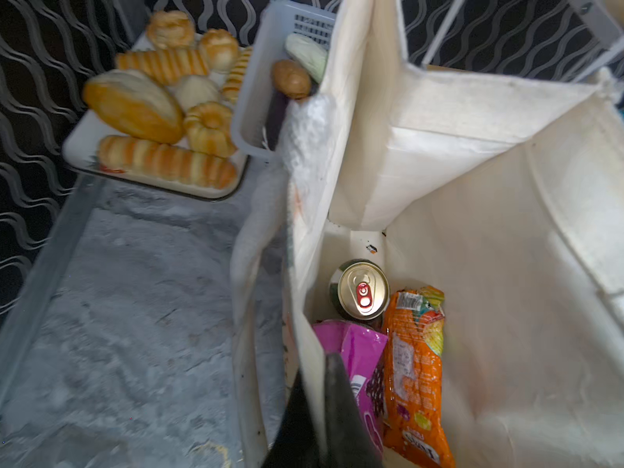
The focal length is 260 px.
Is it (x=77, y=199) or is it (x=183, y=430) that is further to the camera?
(x=77, y=199)

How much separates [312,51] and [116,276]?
0.47 meters

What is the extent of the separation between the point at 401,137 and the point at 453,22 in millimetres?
550

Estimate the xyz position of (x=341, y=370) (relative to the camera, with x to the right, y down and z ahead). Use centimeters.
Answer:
(0.9, 3.9, 8.3)

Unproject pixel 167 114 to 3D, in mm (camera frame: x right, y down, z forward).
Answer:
(-225, -176, 414)

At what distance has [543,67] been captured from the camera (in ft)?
1.81

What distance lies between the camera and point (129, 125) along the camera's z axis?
0.40 meters

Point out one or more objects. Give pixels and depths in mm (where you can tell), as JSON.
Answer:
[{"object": "can", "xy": [362, 289], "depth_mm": 261}, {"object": "magenta pouch", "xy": [362, 352]}, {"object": "orange snack bag", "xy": [414, 373], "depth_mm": 233}]

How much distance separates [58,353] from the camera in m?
0.33

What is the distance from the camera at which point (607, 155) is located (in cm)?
10.9

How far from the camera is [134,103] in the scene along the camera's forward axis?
1.283 ft

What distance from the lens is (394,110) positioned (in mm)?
128

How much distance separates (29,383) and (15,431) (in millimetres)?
42

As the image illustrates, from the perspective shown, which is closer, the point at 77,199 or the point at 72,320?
the point at 72,320

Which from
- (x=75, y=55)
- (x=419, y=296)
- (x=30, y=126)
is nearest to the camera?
(x=419, y=296)

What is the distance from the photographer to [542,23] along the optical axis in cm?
48.1

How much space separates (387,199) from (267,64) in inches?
13.84

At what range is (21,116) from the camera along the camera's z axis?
0.33m
